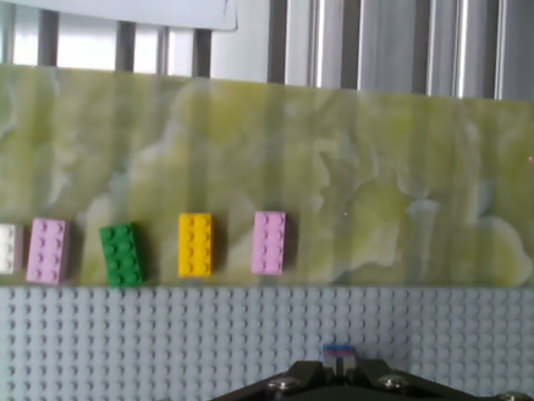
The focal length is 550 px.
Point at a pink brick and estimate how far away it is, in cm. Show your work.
Pixel: (269, 220)
Opposite edges: (266, 274), (270, 212)
Apparent span = √((270 - 266)² + (274 - 212)²) = 62 px
True span ≈ 3.3 cm
Distance from the camera = focal length × true span / apparent span = 550 × 3.3 / 62 = 29.3 cm
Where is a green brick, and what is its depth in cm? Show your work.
Pixel: (117, 236)
Opposite edges: (116, 225), (127, 286)
Apparent span = √((127 - 116)² + (286 - 225)²) = 62 px
True span ≈ 3.2 cm
Distance from the camera = focal length × true span / apparent span = 550 × 3.2 / 62 = 28.4 cm
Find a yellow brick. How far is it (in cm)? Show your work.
Pixel: (193, 221)
Opposite edges: (195, 214), (195, 275)
Apparent span = 275 - 214 = 61 px
True span ≈ 3.2 cm
Distance from the camera = focal length × true span / apparent span = 550 × 3.2 / 61 = 28.9 cm
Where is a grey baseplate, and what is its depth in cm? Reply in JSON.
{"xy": [73, 353], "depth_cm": 28.7}
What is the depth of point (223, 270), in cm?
29.6
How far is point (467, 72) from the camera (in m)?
0.307
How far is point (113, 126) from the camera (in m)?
0.290
